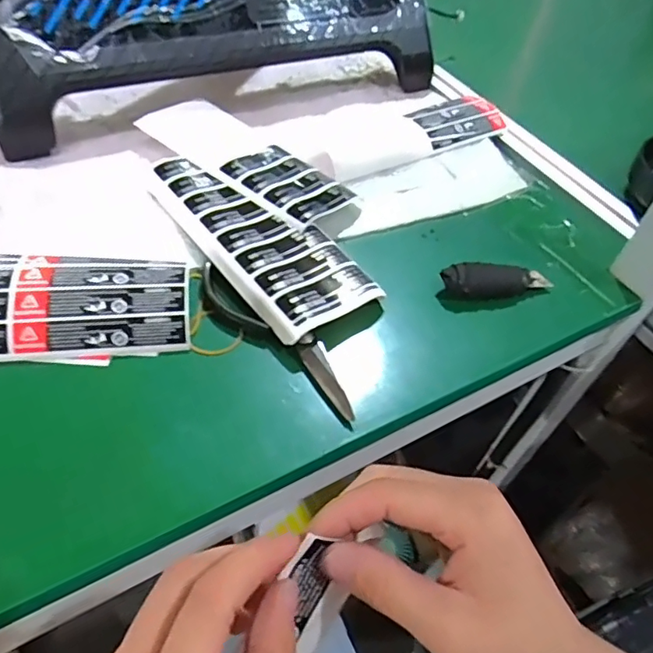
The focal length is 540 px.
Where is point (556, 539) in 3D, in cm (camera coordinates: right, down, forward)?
(41.7, 38.6, 97.2)

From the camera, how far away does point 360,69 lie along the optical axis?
679 mm

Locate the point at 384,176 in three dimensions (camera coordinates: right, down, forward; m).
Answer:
(0.059, -0.152, 0.544)

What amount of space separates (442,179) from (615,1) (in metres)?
0.87

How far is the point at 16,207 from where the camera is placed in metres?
0.46

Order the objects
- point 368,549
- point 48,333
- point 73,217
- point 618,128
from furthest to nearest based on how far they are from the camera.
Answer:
point 618,128, point 73,217, point 48,333, point 368,549

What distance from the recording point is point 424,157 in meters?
0.56

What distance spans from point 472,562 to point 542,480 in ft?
3.40

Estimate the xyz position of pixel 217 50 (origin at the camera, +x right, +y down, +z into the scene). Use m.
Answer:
(-0.110, -0.280, 0.544)

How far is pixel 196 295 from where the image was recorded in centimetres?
43.1

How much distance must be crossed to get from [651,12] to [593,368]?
0.86m

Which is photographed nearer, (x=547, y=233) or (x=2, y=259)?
(x=2, y=259)

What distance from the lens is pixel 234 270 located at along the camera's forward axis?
422 millimetres

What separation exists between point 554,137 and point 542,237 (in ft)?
3.76

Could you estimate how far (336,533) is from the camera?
0.22m

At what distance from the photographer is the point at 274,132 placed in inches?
21.86

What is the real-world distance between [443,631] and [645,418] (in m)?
1.07

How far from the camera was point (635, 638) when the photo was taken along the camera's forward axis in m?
0.47

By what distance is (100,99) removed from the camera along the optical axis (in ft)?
1.94

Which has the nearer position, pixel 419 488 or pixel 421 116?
pixel 419 488

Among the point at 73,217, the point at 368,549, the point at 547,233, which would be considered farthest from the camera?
the point at 547,233

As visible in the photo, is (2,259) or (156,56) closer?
(2,259)

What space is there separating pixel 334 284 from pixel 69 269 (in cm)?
19.9
